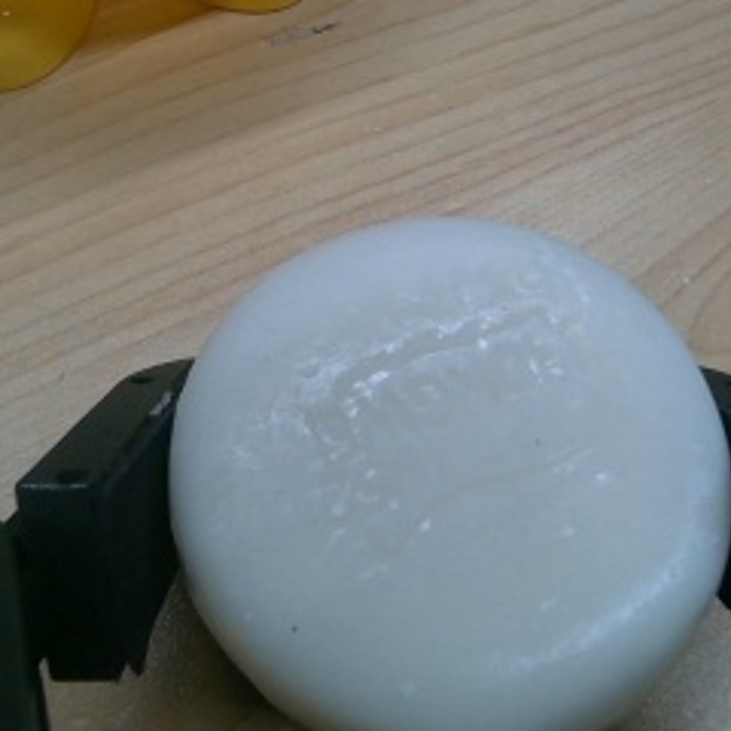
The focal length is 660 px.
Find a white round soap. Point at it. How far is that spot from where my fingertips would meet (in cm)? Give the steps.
Where the fingertips would meet: pixel (419, 409), depth ≈ 11.4 cm
White round soap: pixel (449, 461), depth ≈ 7.0 cm
Forward = object depth − fingertip depth = 7.0 − 11.4 = -4.4 cm
Right of the fingertips ≈ 0.0 cm
Down from the fingertips ≈ 0.3 cm
Distance = √(forward² + right² + down²) = √((-4.4)² + 0.0² + 0.3²) = 4.4 cm
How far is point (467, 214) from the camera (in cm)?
13.1
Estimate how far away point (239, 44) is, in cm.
15.2
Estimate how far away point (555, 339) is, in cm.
7.5
